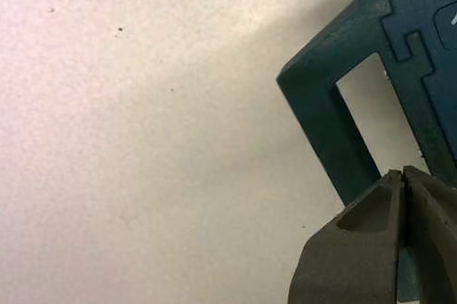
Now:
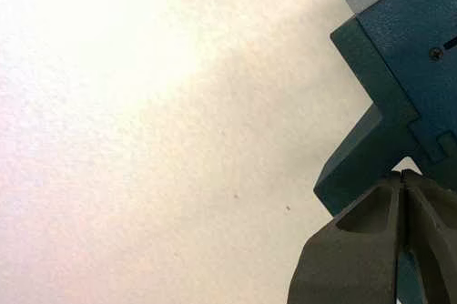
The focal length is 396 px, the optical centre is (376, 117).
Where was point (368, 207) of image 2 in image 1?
on the gripper
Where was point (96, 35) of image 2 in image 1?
out of view
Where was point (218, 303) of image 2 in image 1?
[40, 141]
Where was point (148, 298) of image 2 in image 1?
out of view
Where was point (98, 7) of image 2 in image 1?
out of view
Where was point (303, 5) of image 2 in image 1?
out of view
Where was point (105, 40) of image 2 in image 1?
out of view
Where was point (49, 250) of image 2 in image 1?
out of view
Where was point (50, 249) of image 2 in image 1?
out of view
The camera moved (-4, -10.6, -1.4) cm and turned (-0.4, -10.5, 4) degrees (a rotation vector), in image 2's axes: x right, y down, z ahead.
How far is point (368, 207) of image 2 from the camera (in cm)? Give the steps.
Match in image 1: it moves with the camera, so can't triangulate
Depth by eye ≈ 10.3 cm
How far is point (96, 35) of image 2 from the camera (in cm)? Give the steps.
Match in image 1: out of view, so can't triangulate
Depth by eye ≈ 20.7 cm
